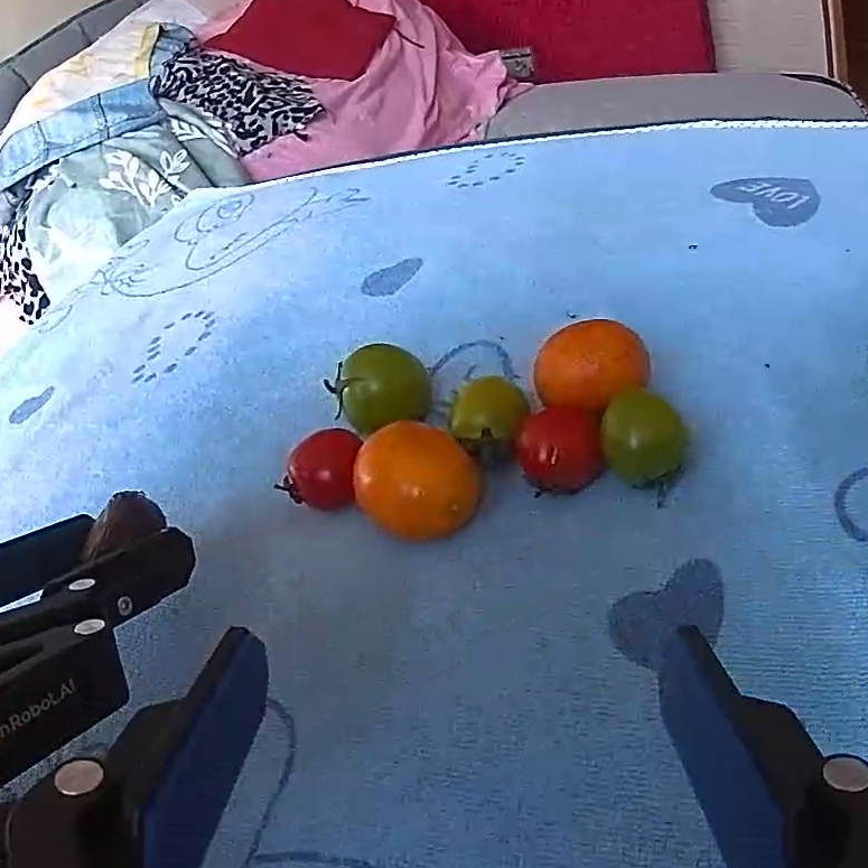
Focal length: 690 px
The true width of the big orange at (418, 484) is 4.0 cm.
